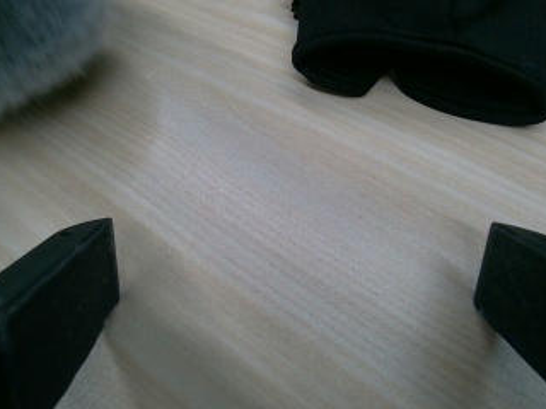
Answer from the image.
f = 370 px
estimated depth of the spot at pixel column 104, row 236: 3.0 inches.
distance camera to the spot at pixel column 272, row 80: 5.2 inches.
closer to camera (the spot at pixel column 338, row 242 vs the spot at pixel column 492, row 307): The spot at pixel column 492, row 307.
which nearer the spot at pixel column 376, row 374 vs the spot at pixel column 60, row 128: The spot at pixel column 376, row 374.
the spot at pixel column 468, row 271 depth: 4.0 inches.
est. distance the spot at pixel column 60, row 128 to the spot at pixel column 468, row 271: 5.2 inches.
